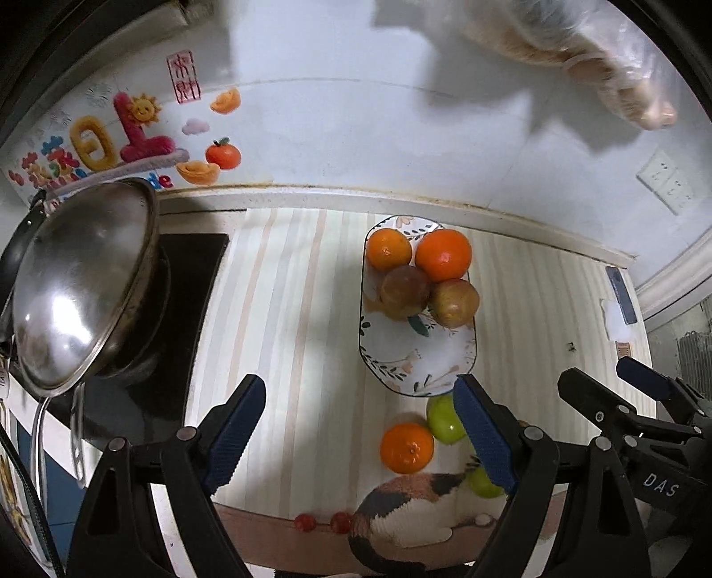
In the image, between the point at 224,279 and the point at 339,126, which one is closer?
the point at 339,126

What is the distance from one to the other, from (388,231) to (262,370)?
24.8 centimetres

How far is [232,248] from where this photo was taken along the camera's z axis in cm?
40.1

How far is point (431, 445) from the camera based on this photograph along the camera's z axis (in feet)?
0.89

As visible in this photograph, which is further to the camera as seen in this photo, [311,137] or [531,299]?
[531,299]

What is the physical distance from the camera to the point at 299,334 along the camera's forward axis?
0.35m

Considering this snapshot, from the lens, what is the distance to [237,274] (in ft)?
1.26

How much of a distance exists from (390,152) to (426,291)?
0.671ft

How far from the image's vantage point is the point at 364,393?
0.33 meters

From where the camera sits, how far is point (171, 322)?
33.7 cm

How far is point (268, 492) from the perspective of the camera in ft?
0.87

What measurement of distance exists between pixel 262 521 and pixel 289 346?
9.55 inches

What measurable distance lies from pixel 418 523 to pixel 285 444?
0.20 m

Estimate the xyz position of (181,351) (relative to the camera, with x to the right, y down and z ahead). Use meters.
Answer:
(-0.249, 0.069, 0.322)

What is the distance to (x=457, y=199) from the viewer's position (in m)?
0.42

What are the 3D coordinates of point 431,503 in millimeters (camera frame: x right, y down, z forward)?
(94, 258, 271)

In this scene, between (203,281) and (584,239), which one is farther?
(584,239)
